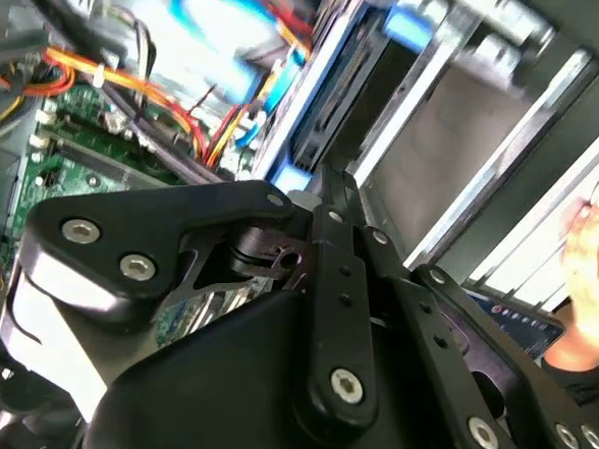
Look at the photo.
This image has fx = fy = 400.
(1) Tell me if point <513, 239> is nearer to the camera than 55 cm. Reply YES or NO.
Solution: YES.
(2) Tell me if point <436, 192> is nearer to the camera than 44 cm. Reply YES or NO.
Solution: YES.
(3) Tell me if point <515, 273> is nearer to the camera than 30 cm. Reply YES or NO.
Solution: NO.
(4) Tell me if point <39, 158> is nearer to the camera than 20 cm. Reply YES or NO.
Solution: NO.
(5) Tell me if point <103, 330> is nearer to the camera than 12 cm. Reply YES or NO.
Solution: YES.
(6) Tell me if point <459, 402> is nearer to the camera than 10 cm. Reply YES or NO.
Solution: YES.
